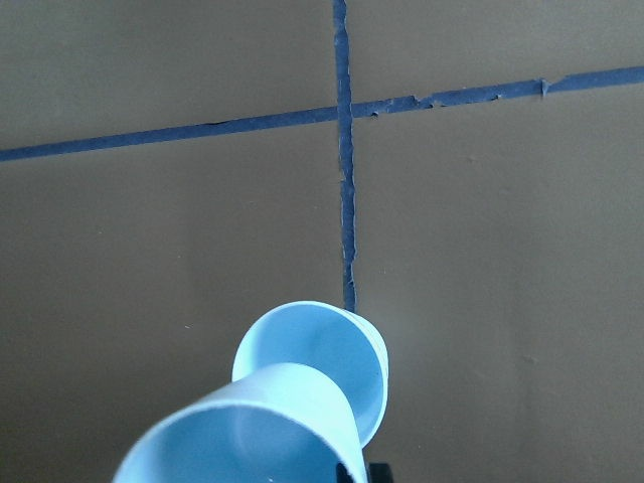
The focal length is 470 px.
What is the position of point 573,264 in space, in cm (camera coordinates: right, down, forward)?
(14.8, 1.4, 27.5)

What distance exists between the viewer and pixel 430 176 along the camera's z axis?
30.1 centimetres

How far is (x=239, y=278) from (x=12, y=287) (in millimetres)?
202

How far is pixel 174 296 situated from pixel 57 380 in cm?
12.0

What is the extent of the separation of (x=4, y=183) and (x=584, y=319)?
0.447 m

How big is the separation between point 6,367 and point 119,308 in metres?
0.116

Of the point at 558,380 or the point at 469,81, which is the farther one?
the point at 469,81

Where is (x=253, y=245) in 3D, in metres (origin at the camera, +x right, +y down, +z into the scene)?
(-0.050, 0.004, 0.328)

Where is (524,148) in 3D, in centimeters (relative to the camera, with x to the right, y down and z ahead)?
(12.4, -5.7, 28.8)

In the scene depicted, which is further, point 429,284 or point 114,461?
point 114,461

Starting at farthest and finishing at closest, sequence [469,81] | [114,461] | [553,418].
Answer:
[114,461]
[469,81]
[553,418]

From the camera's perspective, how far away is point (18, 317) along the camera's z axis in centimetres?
37.5

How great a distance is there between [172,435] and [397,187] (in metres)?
0.200

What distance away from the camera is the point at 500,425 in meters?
0.278

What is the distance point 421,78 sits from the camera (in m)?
0.307

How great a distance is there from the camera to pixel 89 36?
38.1cm

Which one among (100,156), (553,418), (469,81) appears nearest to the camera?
(553,418)

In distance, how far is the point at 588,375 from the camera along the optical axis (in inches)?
10.57

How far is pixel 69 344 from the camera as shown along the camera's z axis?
361 millimetres

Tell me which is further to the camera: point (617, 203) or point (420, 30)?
point (420, 30)

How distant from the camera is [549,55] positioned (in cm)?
28.8

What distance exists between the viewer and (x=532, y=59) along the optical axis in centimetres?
29.1

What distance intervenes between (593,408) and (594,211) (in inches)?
4.48
